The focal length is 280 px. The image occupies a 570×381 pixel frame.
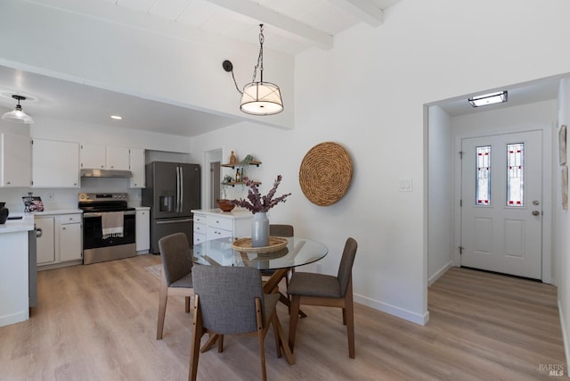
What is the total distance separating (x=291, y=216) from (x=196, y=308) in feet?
7.08

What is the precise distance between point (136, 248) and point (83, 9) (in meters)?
3.90

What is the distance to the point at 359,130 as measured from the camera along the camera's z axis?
9.34 ft

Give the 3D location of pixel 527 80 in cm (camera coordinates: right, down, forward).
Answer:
(165, -75, 188)

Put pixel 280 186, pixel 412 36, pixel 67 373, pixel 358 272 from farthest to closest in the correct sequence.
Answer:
1. pixel 280 186
2. pixel 358 272
3. pixel 412 36
4. pixel 67 373

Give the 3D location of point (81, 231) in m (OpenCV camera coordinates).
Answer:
(-3.25, 0.65, 4.40)

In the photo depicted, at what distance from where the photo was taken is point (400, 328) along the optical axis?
238cm

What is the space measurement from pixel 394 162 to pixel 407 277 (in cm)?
106

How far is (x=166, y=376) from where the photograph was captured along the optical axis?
179cm

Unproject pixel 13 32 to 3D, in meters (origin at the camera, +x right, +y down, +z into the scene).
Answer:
(-1.85, -1.07, 1.88)

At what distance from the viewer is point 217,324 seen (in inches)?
62.2

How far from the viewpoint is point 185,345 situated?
2146mm

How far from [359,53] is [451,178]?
2.61 m

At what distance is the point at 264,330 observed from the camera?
5.20 feet

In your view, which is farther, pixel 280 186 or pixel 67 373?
pixel 280 186

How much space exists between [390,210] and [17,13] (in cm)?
326

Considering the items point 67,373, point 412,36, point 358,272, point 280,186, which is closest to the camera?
point 67,373

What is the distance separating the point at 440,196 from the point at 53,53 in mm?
4397

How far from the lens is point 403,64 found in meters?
2.51

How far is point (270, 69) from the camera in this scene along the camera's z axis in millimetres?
3266

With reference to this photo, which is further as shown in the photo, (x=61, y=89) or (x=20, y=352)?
(x=61, y=89)

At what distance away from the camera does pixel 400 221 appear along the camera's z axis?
2.57 m

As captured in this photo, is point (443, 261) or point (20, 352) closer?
point (20, 352)
